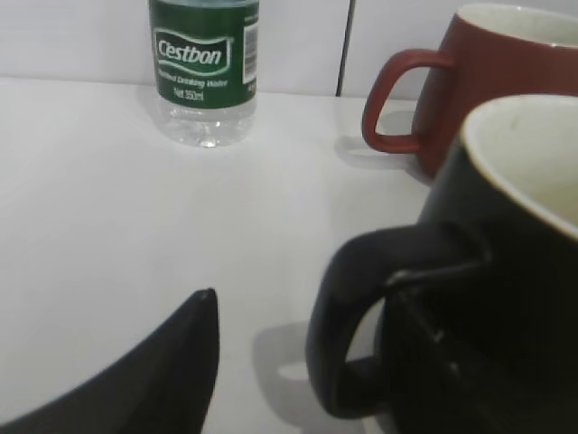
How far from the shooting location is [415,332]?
9.3cm

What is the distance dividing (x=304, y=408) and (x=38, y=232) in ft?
0.442

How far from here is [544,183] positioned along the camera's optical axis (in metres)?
0.144

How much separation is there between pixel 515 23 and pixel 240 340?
0.758ft

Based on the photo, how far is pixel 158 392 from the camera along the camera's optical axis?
0.073m

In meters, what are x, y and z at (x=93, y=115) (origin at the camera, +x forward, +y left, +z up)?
(0.285, 0.125, 0.055)

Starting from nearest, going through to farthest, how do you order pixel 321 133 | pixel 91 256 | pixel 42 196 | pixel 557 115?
pixel 557 115, pixel 91 256, pixel 42 196, pixel 321 133

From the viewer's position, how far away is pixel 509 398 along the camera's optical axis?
70mm

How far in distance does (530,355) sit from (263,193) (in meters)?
0.158

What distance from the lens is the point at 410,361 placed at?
0.095 metres

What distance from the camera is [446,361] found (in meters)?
0.082

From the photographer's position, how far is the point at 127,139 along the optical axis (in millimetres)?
264

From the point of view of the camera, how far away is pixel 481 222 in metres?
0.096

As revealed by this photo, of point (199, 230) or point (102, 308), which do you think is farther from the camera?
point (199, 230)

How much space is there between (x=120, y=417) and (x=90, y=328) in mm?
102

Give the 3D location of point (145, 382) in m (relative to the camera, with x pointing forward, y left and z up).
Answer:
(0.075, 0.024, -0.030)

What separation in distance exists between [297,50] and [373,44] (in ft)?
0.186

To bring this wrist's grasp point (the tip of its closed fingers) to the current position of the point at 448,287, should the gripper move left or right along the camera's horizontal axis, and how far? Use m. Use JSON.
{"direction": "right", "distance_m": 0.034}

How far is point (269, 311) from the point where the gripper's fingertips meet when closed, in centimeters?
4.8

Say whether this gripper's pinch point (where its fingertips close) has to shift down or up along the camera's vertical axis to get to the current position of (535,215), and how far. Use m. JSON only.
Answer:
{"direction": "up", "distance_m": 0.029}

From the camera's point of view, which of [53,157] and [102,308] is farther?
[53,157]

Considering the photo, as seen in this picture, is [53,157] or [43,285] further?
[53,157]

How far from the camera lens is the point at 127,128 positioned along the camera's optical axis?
0.901 ft

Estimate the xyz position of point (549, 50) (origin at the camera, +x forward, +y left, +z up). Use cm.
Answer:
(19.3, -11.2, 6.5)

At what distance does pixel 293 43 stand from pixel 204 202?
164 millimetres

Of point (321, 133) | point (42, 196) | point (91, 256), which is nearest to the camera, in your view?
point (91, 256)

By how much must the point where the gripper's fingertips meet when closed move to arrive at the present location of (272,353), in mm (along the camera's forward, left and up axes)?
(32, 8, -20)
